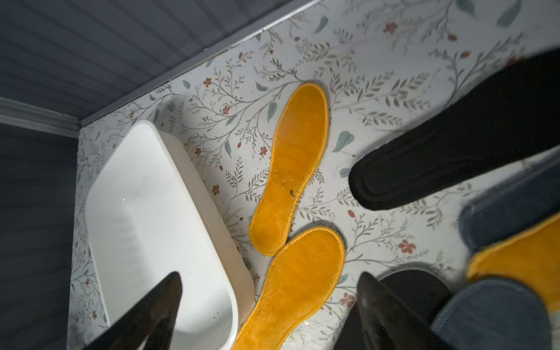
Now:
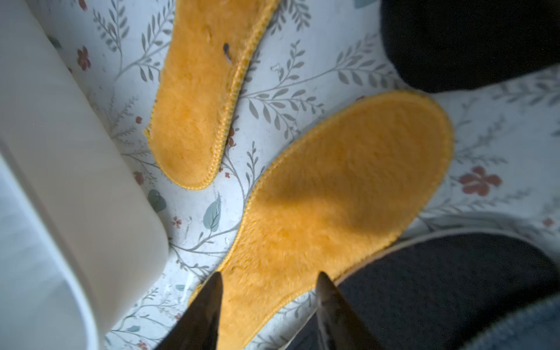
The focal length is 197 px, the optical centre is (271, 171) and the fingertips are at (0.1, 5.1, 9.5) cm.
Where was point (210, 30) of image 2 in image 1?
[284, 185]
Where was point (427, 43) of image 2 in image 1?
[368, 193]
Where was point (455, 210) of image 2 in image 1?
[401, 261]
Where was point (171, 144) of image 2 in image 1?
[260, 231]
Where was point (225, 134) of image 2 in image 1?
[289, 226]
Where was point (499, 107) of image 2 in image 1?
[404, 215]
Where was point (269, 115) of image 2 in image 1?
[309, 217]
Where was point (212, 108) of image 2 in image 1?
[284, 215]
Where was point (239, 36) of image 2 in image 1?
[296, 188]
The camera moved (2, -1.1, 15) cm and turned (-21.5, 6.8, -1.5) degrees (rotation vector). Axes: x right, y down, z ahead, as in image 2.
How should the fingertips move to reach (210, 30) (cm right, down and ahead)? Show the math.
Same point in image 1: (284, 185)
Lens distortion: small, but non-square pixels can throw off triangulation
Depth ≈ 10.9 cm
Right of the camera ≈ -3.4 cm
Down from the camera ≈ -7.3 cm
Offset = (right, down, depth) - fingertips = (-3.4, -7.3, 10.9) - (0.1, 5.1, 9.5) = (-3.5, -12.4, 1.4) cm
Between the fingers? no
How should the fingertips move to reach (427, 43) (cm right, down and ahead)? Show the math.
Same point in image 1: (368, 193)
Lens distortion: small
Corrected for the turn = (368, 193) rotated by (21.5, -6.8, 1.5) degrees = (343, 121)
Disparity in x = 343 - 427 = -84 px
Pixels from centre = 343 - 271 = 72 px
Depth = (focal length * move right - pixels from centre * move ahead) / disparity = (197 * 2 - 72 * 15) / (-84) = (394 - 1080) / (-84) = -686 / (-84) = 8.2 cm
Right of the camera ≈ 6.5 cm
Down from the camera ≈ -5.0 cm
Offset = (right, down, depth) - fingertips = (6.5, -5.0, 8.2) - (0.1, 5.1, 9.5) = (6.4, -10.1, -1.3) cm
Between the fingers? no
